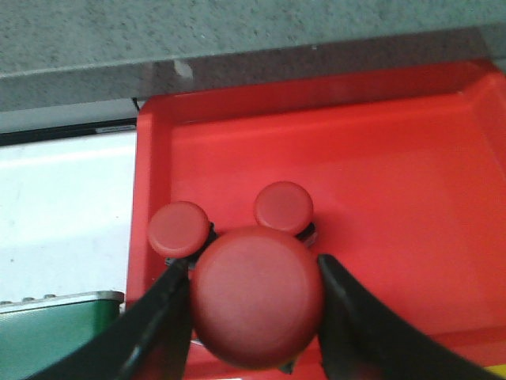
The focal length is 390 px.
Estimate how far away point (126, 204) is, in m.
0.344
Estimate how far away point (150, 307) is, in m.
0.085
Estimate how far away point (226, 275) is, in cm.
10.1
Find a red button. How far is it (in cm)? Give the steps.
Location: (257, 290)
Edges: (190, 297), (322, 297)
Size in pixels = 322 - 190 = 132 px
True size ≈ 3.4 cm
Depth = focal length · true size / size in pixels = 390 · 3.4 / 132 = 10.0 cm
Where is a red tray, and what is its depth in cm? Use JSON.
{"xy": [396, 152], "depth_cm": 34.8}
